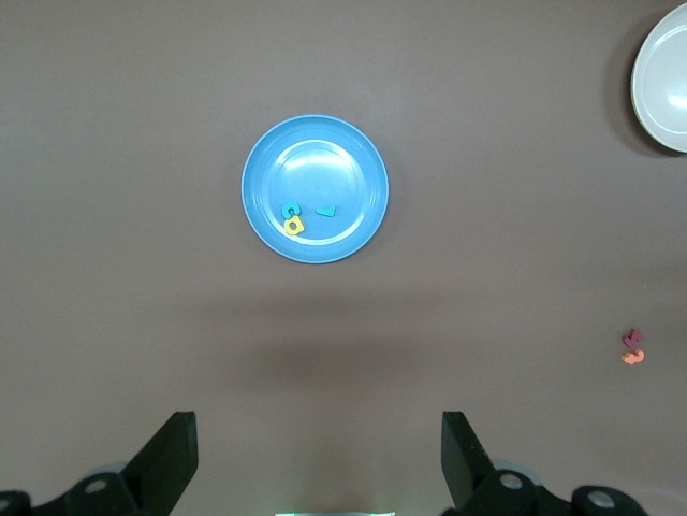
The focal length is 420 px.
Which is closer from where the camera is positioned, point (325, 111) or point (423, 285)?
point (325, 111)

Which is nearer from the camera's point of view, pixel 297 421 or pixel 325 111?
pixel 325 111

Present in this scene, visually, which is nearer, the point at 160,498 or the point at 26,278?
the point at 160,498

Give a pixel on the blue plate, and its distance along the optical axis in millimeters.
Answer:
(323, 160), 574 millimeters

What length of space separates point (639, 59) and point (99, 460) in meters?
0.96

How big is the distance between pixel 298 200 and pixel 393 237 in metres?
0.14

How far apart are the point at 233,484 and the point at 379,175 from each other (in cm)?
52.6

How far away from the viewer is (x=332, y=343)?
2.037 ft

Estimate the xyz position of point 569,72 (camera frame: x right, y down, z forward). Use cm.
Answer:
(30.7, -26.2, 56.8)

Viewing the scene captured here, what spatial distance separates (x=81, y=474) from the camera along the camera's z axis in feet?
2.11

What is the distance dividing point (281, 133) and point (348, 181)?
0.359 feet

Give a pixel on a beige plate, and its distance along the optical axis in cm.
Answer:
(666,75), 56.2 cm

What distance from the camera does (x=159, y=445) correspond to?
4.88 inches

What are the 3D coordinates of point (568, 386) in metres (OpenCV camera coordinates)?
(0.346, 0.193, 0.646)

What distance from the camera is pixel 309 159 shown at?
57.2 cm

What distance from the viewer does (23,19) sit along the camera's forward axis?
0.54 metres

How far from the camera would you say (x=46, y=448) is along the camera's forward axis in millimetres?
633

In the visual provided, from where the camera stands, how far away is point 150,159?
0.57 meters

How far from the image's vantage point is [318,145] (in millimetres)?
570
